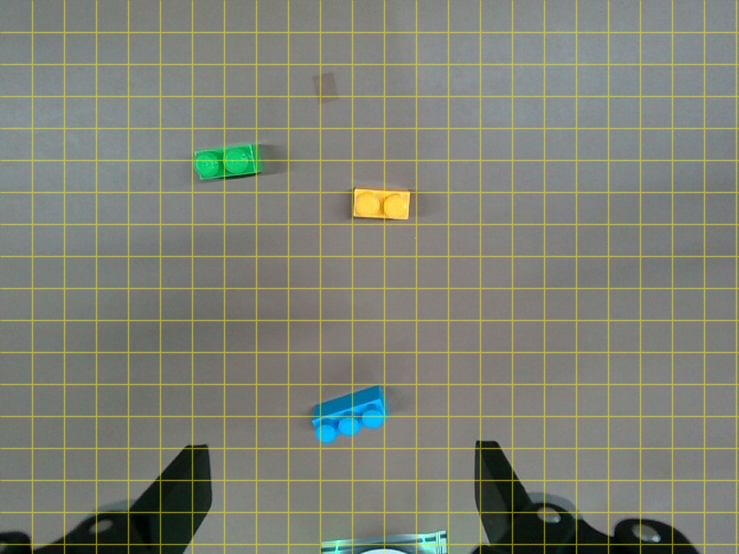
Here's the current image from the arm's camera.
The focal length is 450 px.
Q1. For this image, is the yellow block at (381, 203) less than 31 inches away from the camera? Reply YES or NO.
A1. YES.

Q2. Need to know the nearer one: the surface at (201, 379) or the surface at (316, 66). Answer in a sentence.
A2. The closer one is the surface at (316, 66).

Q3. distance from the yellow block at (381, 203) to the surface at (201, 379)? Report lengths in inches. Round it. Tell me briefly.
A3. roughly 13 inches

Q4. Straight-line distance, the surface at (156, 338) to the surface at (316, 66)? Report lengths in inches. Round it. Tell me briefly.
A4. Somewhere around 16 inches.

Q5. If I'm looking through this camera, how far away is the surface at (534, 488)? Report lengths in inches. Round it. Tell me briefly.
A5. Looks like 26 inches.

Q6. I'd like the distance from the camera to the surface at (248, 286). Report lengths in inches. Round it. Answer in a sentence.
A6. It's roughly 22 inches from the lens.

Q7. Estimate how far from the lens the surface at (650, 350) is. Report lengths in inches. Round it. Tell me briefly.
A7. 24 inches from the camera.

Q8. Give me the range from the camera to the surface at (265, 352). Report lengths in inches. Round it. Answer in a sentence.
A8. It's 23 inches away.

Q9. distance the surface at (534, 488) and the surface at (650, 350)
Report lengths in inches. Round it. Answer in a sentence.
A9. They're about 10 inches apart.

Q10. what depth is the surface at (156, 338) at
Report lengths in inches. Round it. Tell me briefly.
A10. Roughly 23 inches.

